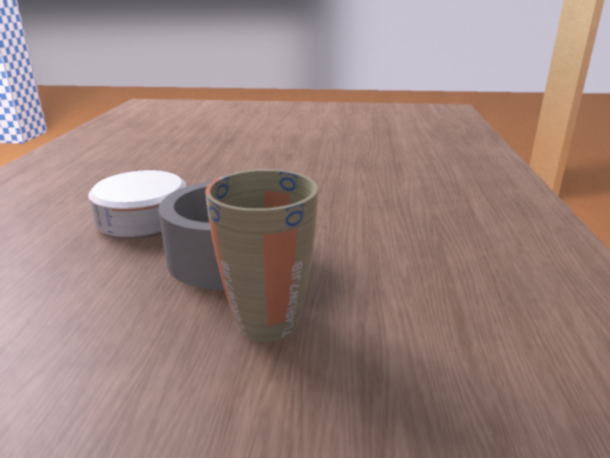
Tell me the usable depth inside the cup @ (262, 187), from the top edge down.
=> 86 millimeters
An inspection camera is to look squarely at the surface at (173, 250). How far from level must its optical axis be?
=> 0 degrees
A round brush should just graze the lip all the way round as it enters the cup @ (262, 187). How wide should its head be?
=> 59 millimeters
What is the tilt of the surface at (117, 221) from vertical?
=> 0 degrees
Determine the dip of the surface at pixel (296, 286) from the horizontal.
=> 81 degrees
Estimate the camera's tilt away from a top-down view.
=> 64 degrees
